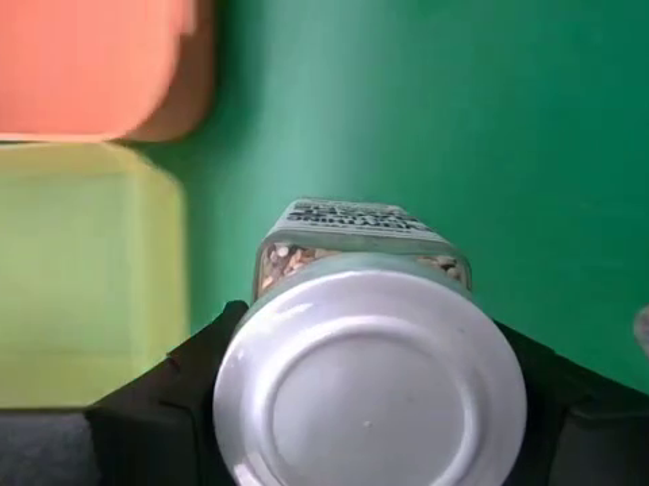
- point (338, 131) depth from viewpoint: 25.1 centimetres
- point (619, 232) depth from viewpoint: 24.2 centimetres
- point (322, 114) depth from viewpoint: 25.1 centimetres
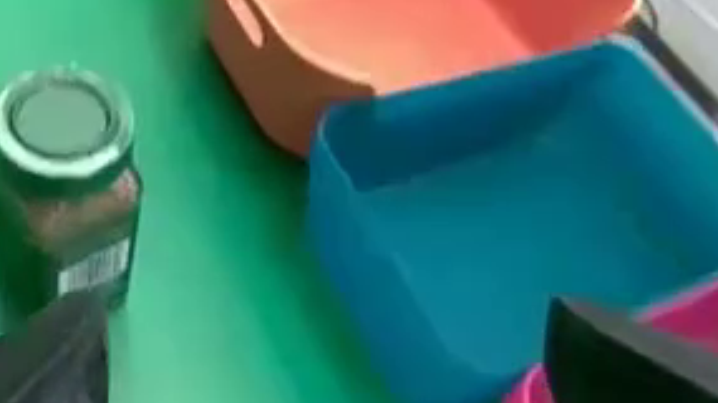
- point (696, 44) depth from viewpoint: 206.2 centimetres
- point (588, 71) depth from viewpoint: 42.2 centimetres
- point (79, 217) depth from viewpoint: 25.4 centimetres
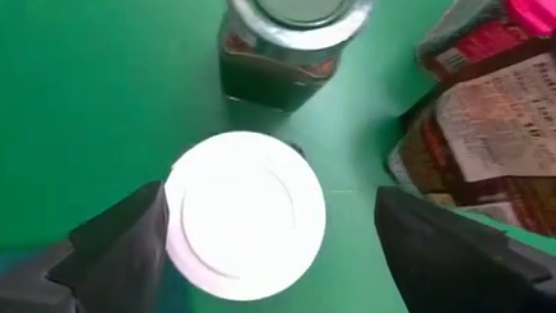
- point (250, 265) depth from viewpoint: 10.9 centimetres
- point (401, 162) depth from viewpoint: 21.2 centimetres
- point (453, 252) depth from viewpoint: 7.9 centimetres
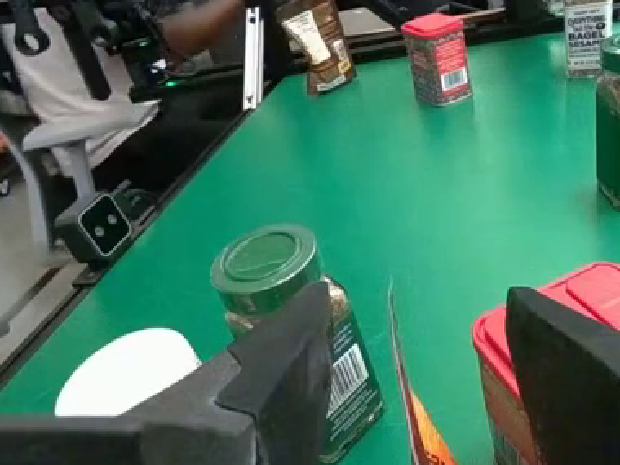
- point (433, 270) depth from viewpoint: 34.3 centimetres
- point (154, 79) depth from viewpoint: 89.2 centimetres
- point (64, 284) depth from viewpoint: 52.6 centimetres
